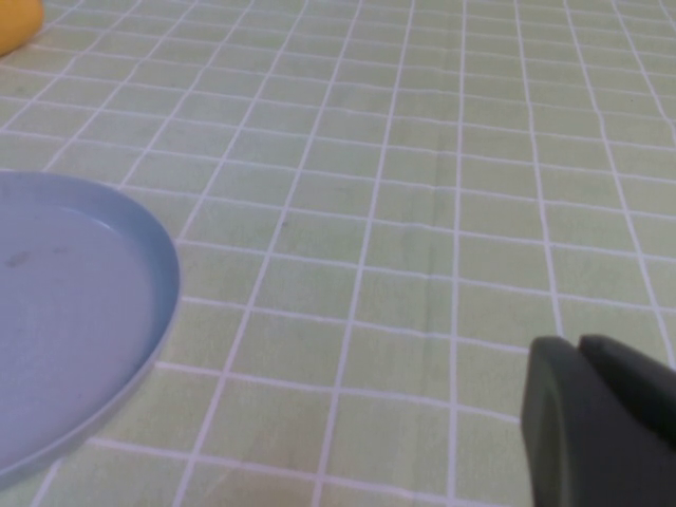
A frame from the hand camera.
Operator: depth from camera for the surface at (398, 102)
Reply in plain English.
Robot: Estimated at 454 millimeters.
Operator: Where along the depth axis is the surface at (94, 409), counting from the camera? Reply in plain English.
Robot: The depth is 251 millimeters.
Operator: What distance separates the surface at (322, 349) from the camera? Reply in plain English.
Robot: About 283 millimeters.
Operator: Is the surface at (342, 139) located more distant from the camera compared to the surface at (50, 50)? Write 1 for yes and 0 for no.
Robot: 0
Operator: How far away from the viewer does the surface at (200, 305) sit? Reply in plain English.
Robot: 298 millimeters, roughly.
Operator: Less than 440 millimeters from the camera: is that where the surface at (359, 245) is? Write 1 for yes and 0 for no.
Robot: 1
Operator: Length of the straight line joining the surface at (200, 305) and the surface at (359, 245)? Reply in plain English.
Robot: Best guess: 90 millimeters.
